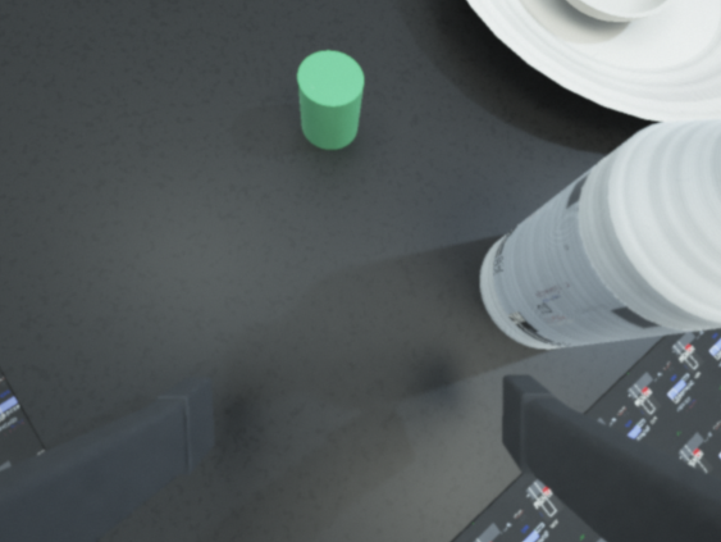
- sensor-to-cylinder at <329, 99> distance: 0.167 meters
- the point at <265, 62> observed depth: 0.208 meters
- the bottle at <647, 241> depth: 0.095 meters
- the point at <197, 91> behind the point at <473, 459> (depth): 0.035 meters
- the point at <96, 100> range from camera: 0.193 meters
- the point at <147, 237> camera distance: 0.177 meters
